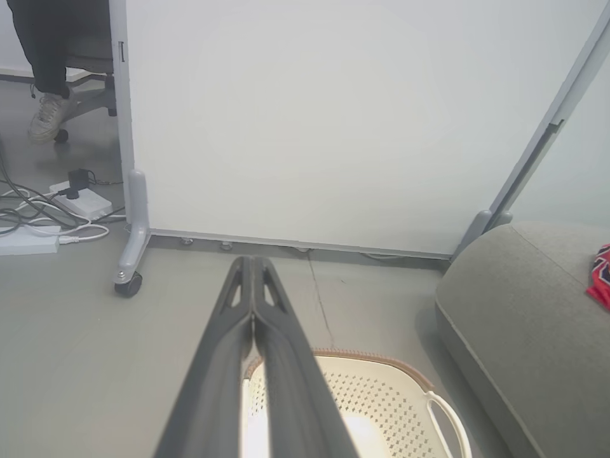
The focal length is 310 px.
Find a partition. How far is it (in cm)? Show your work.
Position in the image: (328, 120)
Edges: (131, 127), (537, 127)
Size in the image = 537 − 131 = 406 px
True size ≈ 98.0 cm
Depth = focal length × true size ÷ size in the image = 310 × 98.0 ÷ 406 = 74.8 cm
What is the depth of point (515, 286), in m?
0.523
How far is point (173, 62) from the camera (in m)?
0.615
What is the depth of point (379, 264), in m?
1.010
